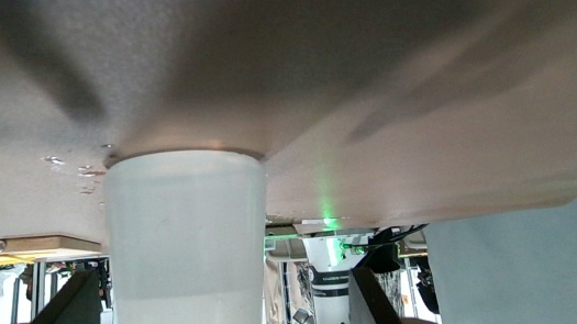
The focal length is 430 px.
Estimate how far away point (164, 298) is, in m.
0.159
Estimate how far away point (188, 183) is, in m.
0.164
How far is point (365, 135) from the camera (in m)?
0.165
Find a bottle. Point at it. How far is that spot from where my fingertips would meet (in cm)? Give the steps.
Where the fingertips would meet: pixel (225, 274), depth ~ 16.4 cm
Bottle: pixel (186, 260), depth ~ 16.0 cm
Forward = object depth - fingertip depth = 16.0 - 16.4 = -0.4 cm
Right of the fingertips ~ -1.4 cm
Down from the fingertips ~ -0.6 cm
Straight-line distance = sqrt(forward**2 + right**2 + down**2) = sqrt((-0.4)**2 + (-1.4)**2 + (-0.6)**2) = 1.6 cm
